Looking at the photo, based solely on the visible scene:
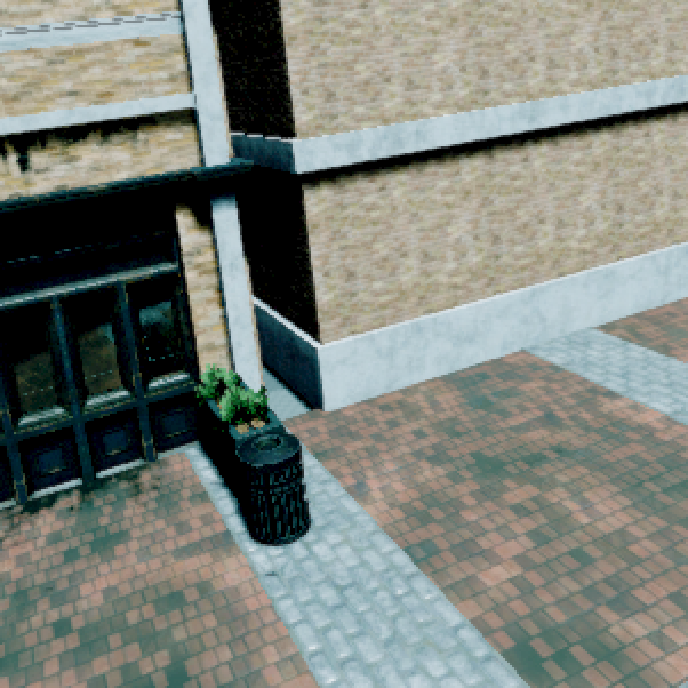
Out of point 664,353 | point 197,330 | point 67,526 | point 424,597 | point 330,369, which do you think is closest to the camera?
point 424,597

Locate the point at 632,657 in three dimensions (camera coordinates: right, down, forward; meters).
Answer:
(2.03, 2.15, 5.98)

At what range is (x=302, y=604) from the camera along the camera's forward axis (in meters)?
6.66

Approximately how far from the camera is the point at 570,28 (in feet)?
32.5

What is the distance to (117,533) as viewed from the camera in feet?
25.6

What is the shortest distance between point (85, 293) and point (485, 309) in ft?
17.8

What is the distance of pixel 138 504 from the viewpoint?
826 cm

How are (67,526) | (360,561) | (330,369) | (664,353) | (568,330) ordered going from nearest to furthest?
(360,561) < (67,526) < (330,369) < (664,353) < (568,330)

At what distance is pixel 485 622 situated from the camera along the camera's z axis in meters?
6.38

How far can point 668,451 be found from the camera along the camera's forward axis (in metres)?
8.34

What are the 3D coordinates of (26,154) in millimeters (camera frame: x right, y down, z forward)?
(-3343, -1990, 7205)

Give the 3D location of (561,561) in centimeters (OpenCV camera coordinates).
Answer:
(182, 177, 694)

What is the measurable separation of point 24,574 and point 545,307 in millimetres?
7525

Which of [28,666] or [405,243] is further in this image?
[405,243]

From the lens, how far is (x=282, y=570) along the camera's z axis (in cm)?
707

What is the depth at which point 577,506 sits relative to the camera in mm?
7613

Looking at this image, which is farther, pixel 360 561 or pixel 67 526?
pixel 67 526

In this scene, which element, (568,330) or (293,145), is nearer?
(293,145)

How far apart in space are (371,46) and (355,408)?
15.1 ft

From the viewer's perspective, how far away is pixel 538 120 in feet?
32.7

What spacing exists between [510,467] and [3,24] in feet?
23.0

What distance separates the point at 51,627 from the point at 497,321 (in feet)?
22.1

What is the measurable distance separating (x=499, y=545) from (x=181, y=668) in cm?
292
